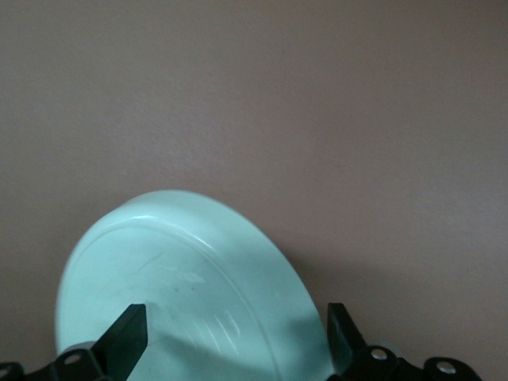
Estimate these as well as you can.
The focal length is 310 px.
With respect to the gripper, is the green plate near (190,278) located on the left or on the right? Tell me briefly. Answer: Left.
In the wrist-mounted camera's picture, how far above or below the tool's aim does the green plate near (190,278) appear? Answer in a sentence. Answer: Offset is 0.9 inches up.
